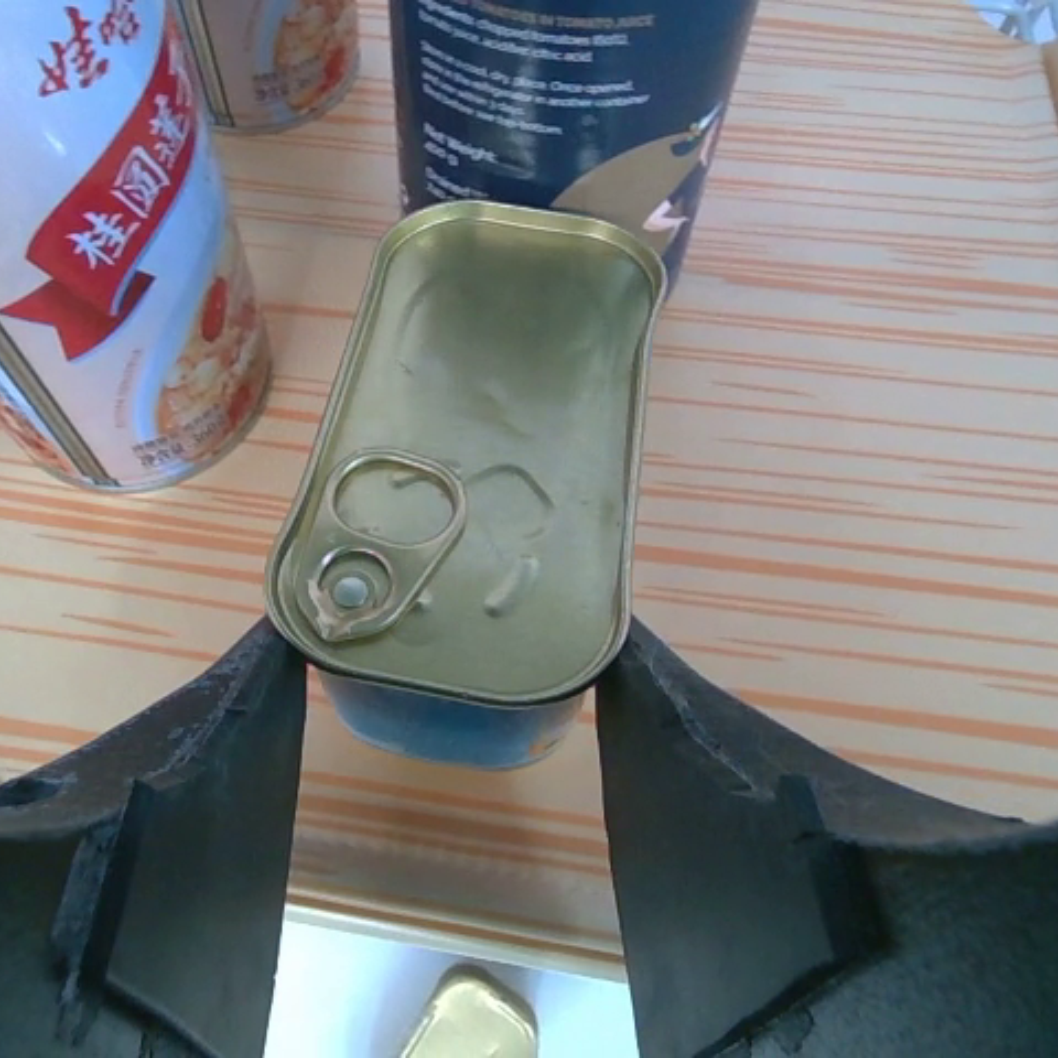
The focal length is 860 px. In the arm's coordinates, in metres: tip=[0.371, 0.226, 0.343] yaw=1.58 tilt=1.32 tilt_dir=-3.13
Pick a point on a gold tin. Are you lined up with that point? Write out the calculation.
Gold tin: at (450, 560)
Going straight down, the gripper lands at: (454, 626)
Gap right in the image ≈ 0.000 m
Gap up in the image ≈ 0.004 m
Image right, in the arm's axes = (cos(yaw), sin(yaw)) = (cos(1.58), sin(1.58)) = (-0.009, 1.000)
Image up, in the arm's axes = (-sin(yaw), cos(yaw)) = (-1.000, -0.009)
Move = gap right × image right + gap up × image up = 0.000 × (-0.009, 1.000) + 0.004 × (-1.000, -0.009) = (-0.004, 0.000) m
New position = tip + move = (0.371, 0.226) + (-0.004, 0.000) = (0.367, 0.226) m
Length of the move = √((-0.004)² + 0.000²) = 0.004 m
Lined up (within 0.02 m)? 0.004 < 0.02, so yes
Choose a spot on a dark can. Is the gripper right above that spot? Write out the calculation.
Dark can: at (558, 104)
Going straight down, the gripper lands at: (454, 626)
Gap right in the image ≈ 0.020 m
Gap up in the image ≈ 0.084 m
Image right, in the arm's axes = (cos(yaw), sin(yaw)) = (cos(1.58), sin(1.58)) = (-0.009, 1.000)
Image up, in the arm's axes = (-sin(yaw), cos(yaw)) = (-1.000, -0.009)
Move = gap right × image right + gap up × image up = 0.020 × (-0.009, 1.000) + 0.084 × (-1.000, -0.009) = (-0.084, 0.019) m
New position = tip + move = (0.371, 0.226) + (-0.084, 0.019) = (0.287, 0.245) m
Length of the move = √((-0.084)² + 0.019²) = 0.086 m
Lined up (within 0.02 m)? 0.086 ≥ 0.02, so no
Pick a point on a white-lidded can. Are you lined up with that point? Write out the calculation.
White-lidded can: at (5, 155)
Going straight down, the gripper lands at: (454, 626)
Gap right in the image ≈ -0.061 m
Gap up in the image ≈ 0.050 m
Image right, in the arm's axes = (cos(yaw), sin(yaw)) = (cos(1.58), sin(1.58)) = (-0.009, 1.000)
Image up, in the arm's axes = (-sin(yaw), cos(yaw)) = (-1.000, -0.009)
Move = gap right × image right + gap up × image up = -0.061 × (-0.009, 1.000) + 0.050 × (-1.000, -0.009) = (-0.049, -0.061) m
New position = tip + move = (0.371, 0.226) + (-0.049, -0.061) = (0.322, 0.165) m
Length of the move = √((-0.049)² + (-0.061)²) = 0.078 m
Lined up (within 0.02 m)? 0.078 ≥ 0.02, so no
